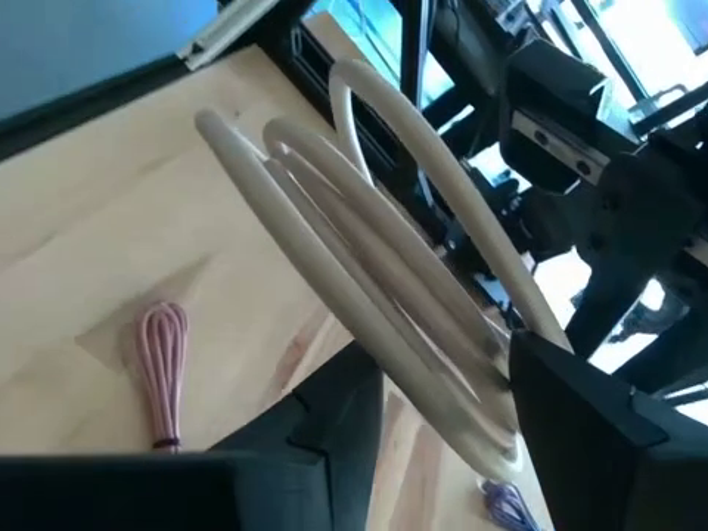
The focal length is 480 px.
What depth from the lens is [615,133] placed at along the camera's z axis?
154mm

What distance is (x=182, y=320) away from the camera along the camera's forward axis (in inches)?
12.93

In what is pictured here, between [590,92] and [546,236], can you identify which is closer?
[590,92]

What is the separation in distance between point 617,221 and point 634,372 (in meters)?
0.043

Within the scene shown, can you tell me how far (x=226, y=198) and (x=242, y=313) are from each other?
0.330ft

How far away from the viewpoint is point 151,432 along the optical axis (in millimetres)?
293

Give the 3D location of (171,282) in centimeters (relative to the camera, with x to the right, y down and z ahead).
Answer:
(-12.3, 1.1, 34.3)

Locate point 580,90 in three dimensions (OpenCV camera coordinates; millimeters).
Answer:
(74, -57, 147)

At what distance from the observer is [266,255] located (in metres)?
0.406

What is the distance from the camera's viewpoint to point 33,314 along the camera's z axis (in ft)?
0.925

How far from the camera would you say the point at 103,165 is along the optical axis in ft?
1.147

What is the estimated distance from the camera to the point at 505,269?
98 mm

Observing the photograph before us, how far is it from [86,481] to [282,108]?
50.4cm

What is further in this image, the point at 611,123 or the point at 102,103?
the point at 102,103

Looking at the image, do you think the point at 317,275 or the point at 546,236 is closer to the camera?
the point at 317,275

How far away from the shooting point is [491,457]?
0.094 metres

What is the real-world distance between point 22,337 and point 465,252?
1.441 feet

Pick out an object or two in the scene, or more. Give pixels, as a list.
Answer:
- white cable (462, 387)
